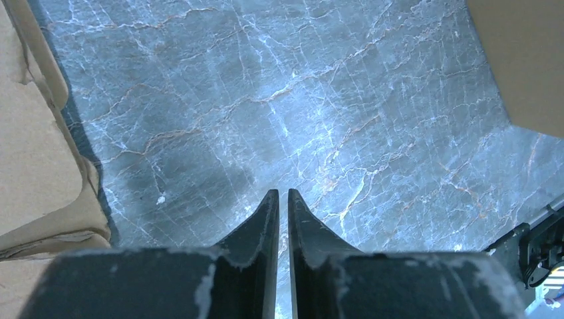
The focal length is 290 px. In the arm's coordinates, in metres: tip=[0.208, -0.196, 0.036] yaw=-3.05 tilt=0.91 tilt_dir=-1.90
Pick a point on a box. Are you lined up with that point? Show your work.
Box: pixel (519, 26)
Going straight down, the gripper lands at: (260, 187)
Offset right in the image ≈ 0.211 m
Offset up in the image ≈ 0.117 m
Image right, in the arm's axes = (cos(yaw), sin(yaw)) = (cos(-3.05), sin(-3.05)) = (-0.996, -0.091)
Image up, in the arm's axes = (-sin(yaw), cos(yaw)) = (0.091, -0.996)
Move = offset right × image right + offset up × image up = 0.211 × (-0.996, -0.091) + 0.117 × (0.091, -0.996) = (-0.200, -0.136) m
Goal = tip + move = (0.208, -0.196) + (-0.200, -0.136) = (0.008, -0.332) m
Distance to move = √((-0.200)² + (-0.136)²) = 0.242 m
Lined up (within 0.02 m)? 0.242 ≥ 0.02, so no
